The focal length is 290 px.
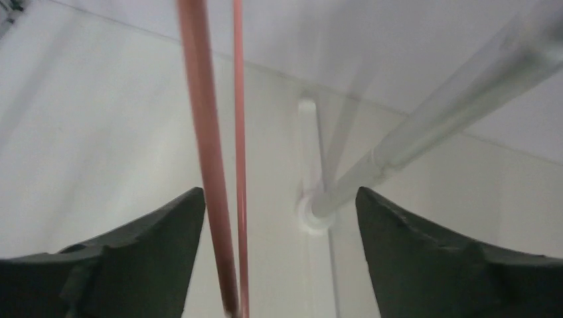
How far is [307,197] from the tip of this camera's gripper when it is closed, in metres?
0.272

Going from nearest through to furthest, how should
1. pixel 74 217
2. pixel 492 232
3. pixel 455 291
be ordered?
pixel 455 291, pixel 74 217, pixel 492 232

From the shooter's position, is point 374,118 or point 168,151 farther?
point 374,118

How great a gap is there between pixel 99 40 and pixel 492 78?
1.953 ft

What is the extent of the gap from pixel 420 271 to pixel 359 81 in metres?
0.425

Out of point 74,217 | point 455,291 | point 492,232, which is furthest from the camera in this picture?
point 492,232

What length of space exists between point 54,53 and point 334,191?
1.742 ft

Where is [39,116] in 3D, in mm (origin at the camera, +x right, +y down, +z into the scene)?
(-386, -68, 447)

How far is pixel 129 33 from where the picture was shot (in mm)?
511

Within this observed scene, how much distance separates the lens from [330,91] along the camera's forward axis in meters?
0.504

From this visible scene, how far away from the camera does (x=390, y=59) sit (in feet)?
1.325

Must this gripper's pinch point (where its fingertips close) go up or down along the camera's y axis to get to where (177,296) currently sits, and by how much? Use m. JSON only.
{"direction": "down", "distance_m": 0.036}

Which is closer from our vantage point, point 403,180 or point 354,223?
point 354,223

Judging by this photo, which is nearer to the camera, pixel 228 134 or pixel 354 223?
pixel 354 223

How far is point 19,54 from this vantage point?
0.479 meters

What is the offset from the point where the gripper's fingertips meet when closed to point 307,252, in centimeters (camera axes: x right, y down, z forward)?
(3.5, 11.7, 26.3)

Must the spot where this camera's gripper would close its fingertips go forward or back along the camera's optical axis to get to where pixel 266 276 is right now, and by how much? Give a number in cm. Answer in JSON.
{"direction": "forward", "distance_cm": 24.8}

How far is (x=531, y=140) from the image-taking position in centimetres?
46.7

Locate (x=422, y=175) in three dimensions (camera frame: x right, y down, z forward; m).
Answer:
(0.227, 0.026, 0.466)

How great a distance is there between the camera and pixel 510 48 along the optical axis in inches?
3.43

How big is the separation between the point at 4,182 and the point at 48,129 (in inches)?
3.68

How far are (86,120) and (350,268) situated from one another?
1.528 ft

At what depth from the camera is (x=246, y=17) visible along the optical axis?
0.416 metres

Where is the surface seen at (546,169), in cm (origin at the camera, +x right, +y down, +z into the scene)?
(45.3, 1.9, 48.8)

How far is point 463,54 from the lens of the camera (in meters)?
0.359

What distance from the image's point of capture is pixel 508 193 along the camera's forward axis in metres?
0.468

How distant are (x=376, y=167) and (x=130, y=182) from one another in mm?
374
